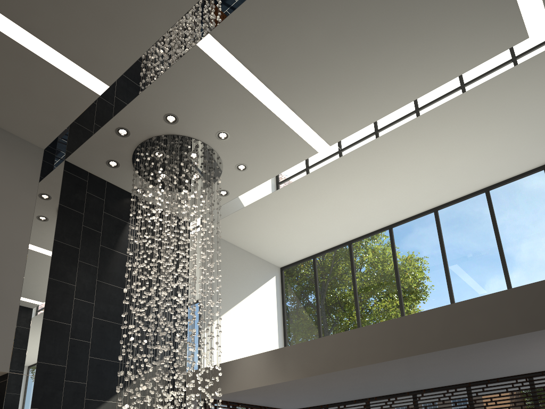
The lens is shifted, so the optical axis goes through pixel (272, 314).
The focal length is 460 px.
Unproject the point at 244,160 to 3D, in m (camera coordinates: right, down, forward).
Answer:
(-0.42, -2.26, 6.73)

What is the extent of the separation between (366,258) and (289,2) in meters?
5.00

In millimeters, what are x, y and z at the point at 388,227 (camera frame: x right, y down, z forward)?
(2187, -1648, 8631)

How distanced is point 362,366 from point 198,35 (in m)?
4.14

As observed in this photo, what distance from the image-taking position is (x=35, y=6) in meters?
4.47

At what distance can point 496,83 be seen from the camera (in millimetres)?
5577

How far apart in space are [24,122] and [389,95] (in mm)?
4637

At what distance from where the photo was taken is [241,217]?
26.8 feet

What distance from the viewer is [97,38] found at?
15.8ft

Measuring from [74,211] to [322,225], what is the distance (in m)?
4.26

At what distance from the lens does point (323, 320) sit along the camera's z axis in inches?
359

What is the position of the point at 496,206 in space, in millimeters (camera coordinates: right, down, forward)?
(3635, -1756, 7436)

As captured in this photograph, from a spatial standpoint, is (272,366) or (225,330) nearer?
(272,366)

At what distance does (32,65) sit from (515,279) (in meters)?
7.00

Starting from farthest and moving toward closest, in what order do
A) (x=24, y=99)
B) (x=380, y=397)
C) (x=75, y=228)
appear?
1. (x=380, y=397)
2. (x=75, y=228)
3. (x=24, y=99)

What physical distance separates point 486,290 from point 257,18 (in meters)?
5.08

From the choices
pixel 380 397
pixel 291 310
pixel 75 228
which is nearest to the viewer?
pixel 75 228

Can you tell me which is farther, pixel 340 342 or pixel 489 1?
pixel 340 342

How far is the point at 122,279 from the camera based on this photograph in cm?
682

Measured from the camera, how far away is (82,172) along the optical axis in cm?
675

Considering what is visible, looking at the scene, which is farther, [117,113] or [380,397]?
[380,397]

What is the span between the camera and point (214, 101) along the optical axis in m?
5.67

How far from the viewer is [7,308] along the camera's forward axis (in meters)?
5.45
